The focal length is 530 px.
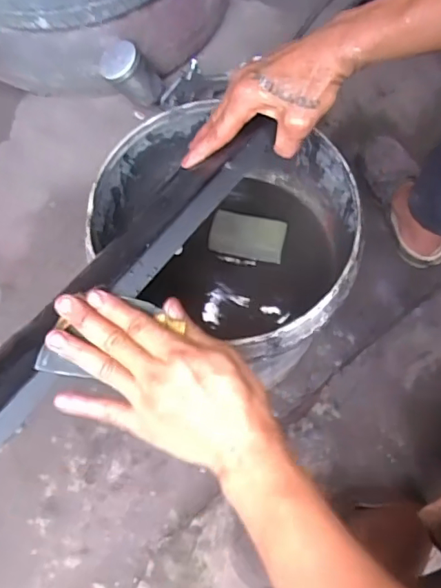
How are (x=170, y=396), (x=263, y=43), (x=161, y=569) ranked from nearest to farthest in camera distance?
(x=170, y=396), (x=161, y=569), (x=263, y=43)

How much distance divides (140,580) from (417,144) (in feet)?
2.934

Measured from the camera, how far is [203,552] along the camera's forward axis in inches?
28.87

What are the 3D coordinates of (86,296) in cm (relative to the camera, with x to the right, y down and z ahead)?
(-10.2, 0.2, 41.3)

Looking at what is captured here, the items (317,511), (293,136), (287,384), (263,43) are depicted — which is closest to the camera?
(317,511)

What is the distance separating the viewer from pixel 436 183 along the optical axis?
68.9 cm

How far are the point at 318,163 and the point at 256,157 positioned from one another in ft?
0.638

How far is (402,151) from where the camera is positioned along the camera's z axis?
0.966 m

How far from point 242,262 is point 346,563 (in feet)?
1.432

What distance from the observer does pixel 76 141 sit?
1.064 metres

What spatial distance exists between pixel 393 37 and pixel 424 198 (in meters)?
0.353

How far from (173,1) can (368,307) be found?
65.2cm

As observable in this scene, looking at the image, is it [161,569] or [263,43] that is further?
[263,43]

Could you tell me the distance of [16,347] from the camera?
1.641ft

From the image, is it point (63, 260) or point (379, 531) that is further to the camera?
point (63, 260)

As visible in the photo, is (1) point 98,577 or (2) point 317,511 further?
(1) point 98,577

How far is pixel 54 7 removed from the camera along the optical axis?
862 millimetres

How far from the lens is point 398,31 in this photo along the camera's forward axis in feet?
1.316

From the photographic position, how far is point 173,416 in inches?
15.50

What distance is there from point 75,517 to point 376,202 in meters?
0.710

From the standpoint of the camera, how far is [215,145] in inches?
18.96

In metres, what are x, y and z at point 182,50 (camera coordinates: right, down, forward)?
(-0.072, -0.485, 1.050)

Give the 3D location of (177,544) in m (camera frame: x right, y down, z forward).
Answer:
(-0.059, 0.356, 0.763)
